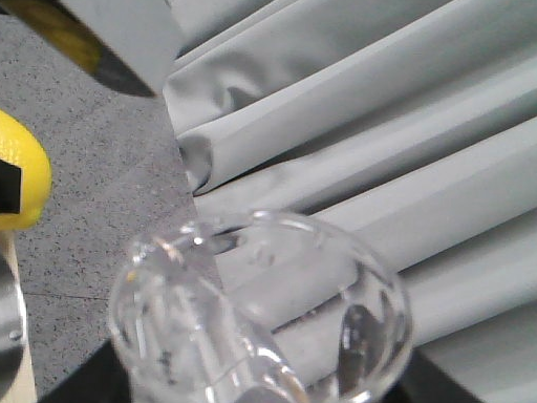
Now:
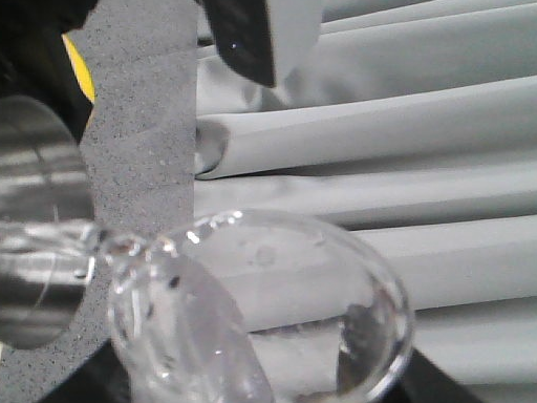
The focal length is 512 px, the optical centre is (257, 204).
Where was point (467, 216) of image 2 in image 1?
[461, 144]
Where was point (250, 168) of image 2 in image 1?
[241, 168]
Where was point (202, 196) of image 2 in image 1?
[205, 210]
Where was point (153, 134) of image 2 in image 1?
[136, 168]
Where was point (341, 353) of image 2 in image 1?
moved
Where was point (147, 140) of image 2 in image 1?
[131, 175]
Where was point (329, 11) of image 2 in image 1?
out of view
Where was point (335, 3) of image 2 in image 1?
out of view
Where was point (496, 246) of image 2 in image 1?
[497, 164]
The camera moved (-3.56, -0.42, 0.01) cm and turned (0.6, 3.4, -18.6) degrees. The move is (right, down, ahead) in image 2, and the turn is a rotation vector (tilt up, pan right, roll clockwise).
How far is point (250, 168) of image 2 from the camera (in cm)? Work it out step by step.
Match in image 1: (241, 168)
Lens distortion: small
Without the rotation = (241, 168) rotated by (-0.6, -3.4, 18.6) degrees = (223, 165)
Disparity in x = 223 − 250 = -27 px
Pixels from centre = 223 − 257 = -34 px
Depth = (focal length × move right − pixels from centre × move ahead) ÷ disparity = (512 × (-3.56) − (-34) × 0.01) ÷ (-27) = (-1822.72 − (-0.34)) ÷ (-27) = -1822.38 ÷ (-27) = 67.5 cm
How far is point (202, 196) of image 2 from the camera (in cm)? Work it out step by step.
Match in image 1: (205, 210)
Lens distortion: small
Without the rotation = (205, 210) rotated by (-0.6, -3.4, 18.6) degrees = (175, 193)
Disparity in x = 175 − 202 = -27 px
Pixels from centre = 175 − 257 = -82 px
Depth = (focal length × move right − pixels from centre × move ahead) ÷ disparity = (512 × (-3.56) − (-82) × 0.01) ÷ (-27) = (-1822.72 − (-0.82)) ÷ (-27) = -1821.9 ÷ (-27) = 67.5 cm
